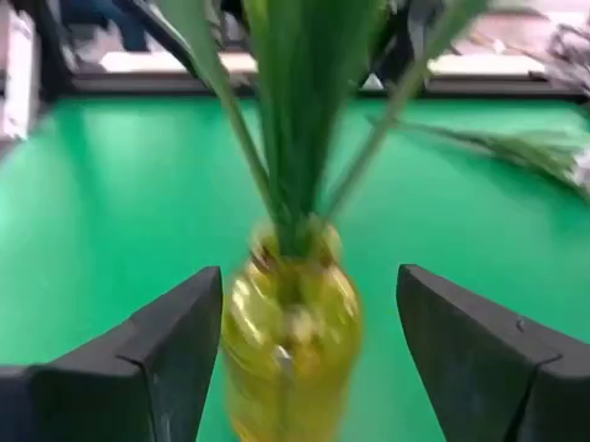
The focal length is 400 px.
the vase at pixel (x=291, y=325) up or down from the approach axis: Down.
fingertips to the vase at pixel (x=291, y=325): 3 cm.
